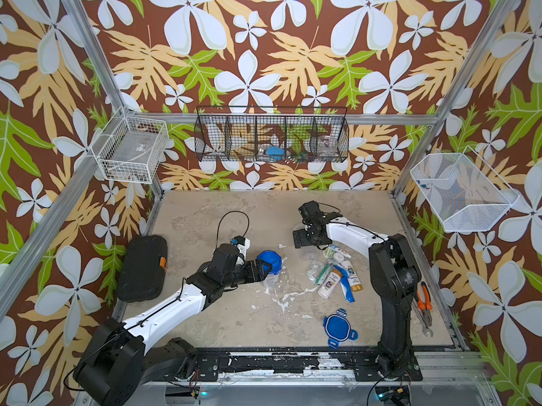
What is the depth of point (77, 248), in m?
0.717
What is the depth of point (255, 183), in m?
1.243
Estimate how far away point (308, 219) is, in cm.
82.3
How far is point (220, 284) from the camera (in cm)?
65.0
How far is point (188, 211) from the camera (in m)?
1.150
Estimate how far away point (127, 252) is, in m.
0.955
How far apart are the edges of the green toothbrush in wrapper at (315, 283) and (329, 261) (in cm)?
9.9
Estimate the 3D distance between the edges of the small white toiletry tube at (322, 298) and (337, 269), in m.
0.124
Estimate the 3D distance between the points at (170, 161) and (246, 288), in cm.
66.6
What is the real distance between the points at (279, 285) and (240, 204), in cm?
44.0
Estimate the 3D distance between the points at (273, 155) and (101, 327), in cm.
74.7
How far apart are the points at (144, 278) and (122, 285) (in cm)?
7.3
